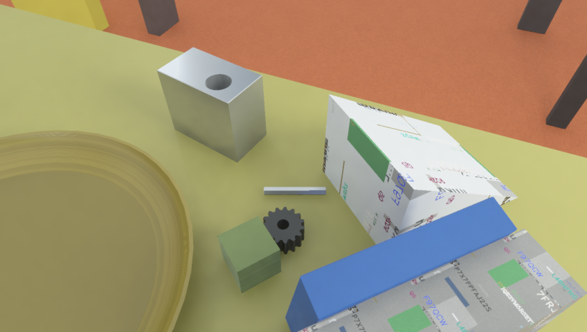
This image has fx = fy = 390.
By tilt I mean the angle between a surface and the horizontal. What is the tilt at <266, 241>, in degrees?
0
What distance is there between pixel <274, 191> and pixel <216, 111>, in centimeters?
8
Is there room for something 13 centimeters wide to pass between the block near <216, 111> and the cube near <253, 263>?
no
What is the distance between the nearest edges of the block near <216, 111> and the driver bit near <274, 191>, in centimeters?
4
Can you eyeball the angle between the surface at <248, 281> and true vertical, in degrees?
0
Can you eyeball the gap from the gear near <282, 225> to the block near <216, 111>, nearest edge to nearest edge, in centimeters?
7
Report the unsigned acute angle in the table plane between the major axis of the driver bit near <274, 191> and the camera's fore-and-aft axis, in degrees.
90
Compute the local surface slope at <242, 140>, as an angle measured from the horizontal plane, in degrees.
90
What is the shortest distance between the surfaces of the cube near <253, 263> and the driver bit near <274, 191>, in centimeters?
4
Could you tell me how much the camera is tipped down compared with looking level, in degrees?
48
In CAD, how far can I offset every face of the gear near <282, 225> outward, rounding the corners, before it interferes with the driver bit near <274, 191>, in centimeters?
2
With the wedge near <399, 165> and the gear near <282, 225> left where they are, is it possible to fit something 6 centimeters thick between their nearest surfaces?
no
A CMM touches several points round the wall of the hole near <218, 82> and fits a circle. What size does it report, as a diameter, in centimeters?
2
